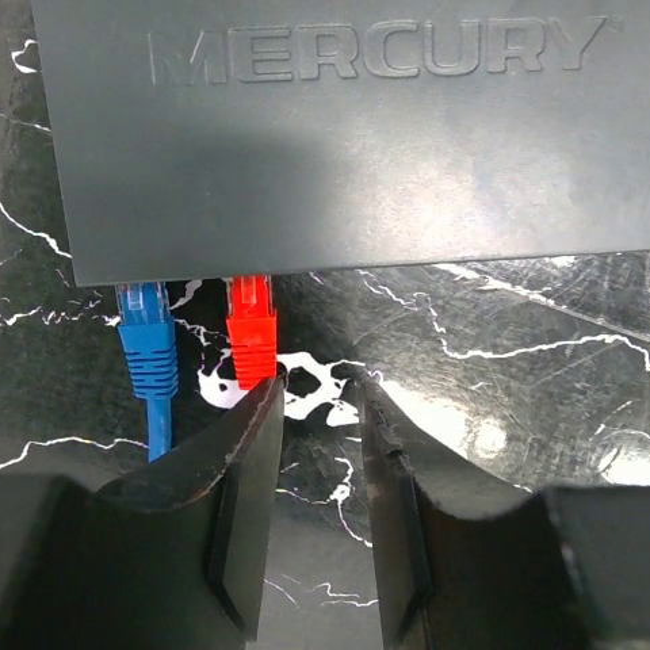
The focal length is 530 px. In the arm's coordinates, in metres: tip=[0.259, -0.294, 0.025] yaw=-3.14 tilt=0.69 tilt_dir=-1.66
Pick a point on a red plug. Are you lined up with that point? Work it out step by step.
Red plug: at (249, 332)
Going straight down, the gripper lands at: (315, 383)
Error right in the image ≈ -0.020 m
Error up in the image ≈ 0.018 m
Image right, in the arm's axes = (cos(yaw), sin(yaw)) = (cos(-3.14), sin(-3.14)) = (-1.000, -0.002)
Image up, in the arm's axes = (-sin(yaw), cos(yaw)) = (0.002, -1.000)
Move = error right × image right + error up × image up = -0.020 × (-1.000, -0.002) + 0.018 × (0.002, -1.000) = (0.020, -0.018) m
Goal = tip + move = (0.259, -0.294) + (0.020, -0.018) = (0.279, -0.312) m
Length of the move = √(0.020² + (-0.018)²) = 0.027 m
Lined up (within 0.02 m)? 0.027 ≥ 0.02, so no
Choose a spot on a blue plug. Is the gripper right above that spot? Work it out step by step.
Blue plug: at (145, 339)
Going straight down, the gripper lands at: (315, 383)
Error right in the image ≈ -0.048 m
Error up in the image ≈ 0.017 m
Image right, in the arm's axes = (cos(yaw), sin(yaw)) = (cos(-3.14), sin(-3.14)) = (-1.000, -0.002)
Image up, in the arm's axes = (-sin(yaw), cos(yaw)) = (0.002, -1.000)
Move = error right × image right + error up × image up = -0.048 × (-1.000, -0.002) + 0.017 × (0.002, -1.000) = (0.048, -0.017) m
Goal = tip + move = (0.259, -0.294) + (0.048, -0.017) = (0.307, -0.311) m
Length of the move = √(0.048² + (-0.017)²) = 0.051 m
Lined up (within 0.02 m)? 0.051 ≥ 0.02, so no
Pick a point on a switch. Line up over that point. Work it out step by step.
Switch: at (378, 136)
Going straight down, the gripper lands at: (315, 383)
Error right in the image ≈ 0.012 m
Error up in the image ≈ 0.069 m
Image right, in the arm's axes = (cos(yaw), sin(yaw)) = (cos(-3.14), sin(-3.14)) = (-1.000, -0.002)
Image up, in the arm's axes = (-sin(yaw), cos(yaw)) = (0.002, -1.000)
Move = error right × image right + error up × image up = 0.012 × (-1.000, -0.002) + 0.069 × (0.002, -1.000) = (-0.012, -0.069) m
Goal = tip + move = (0.259, -0.294) + (-0.012, -0.069) = (0.247, -0.363) m
Length of the move = √((-0.012)² + (-0.069)²) = 0.070 m
Lined up before moving (within 0.02 m)? 0.070 ≥ 0.02, so no
